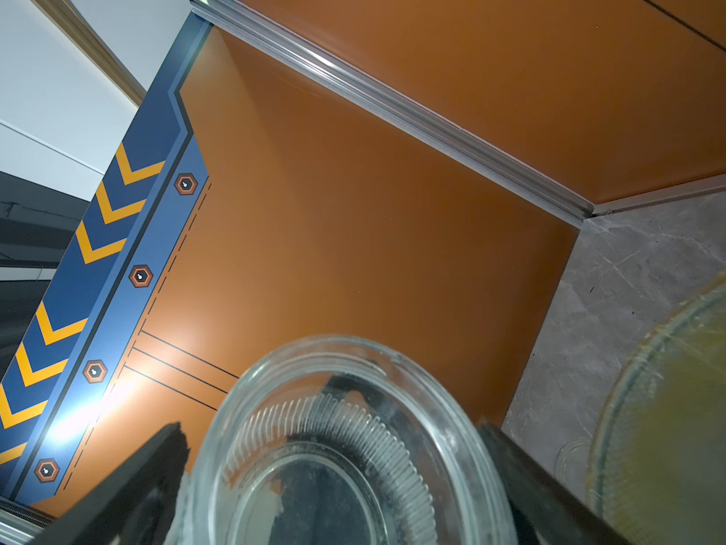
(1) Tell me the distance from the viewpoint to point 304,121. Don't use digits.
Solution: Twenty-five inches
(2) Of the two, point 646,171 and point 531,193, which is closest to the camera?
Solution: Point 646,171
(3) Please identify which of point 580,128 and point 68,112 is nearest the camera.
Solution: Point 580,128
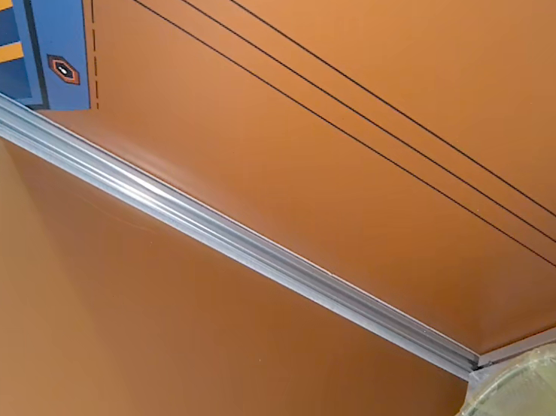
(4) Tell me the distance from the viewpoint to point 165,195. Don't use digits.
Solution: Thirty-five inches
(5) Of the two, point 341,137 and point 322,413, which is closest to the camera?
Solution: Point 341,137
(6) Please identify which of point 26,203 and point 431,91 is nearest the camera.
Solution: Point 431,91
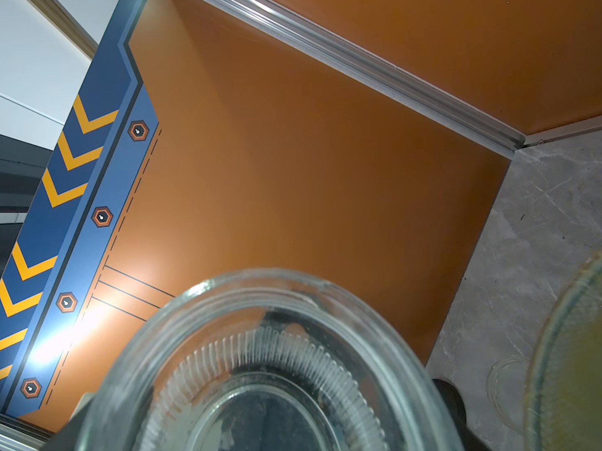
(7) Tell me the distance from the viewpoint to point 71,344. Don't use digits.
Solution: Twenty-two inches
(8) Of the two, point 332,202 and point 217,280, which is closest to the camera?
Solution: Point 217,280
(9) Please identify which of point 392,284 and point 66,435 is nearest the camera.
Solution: Point 66,435
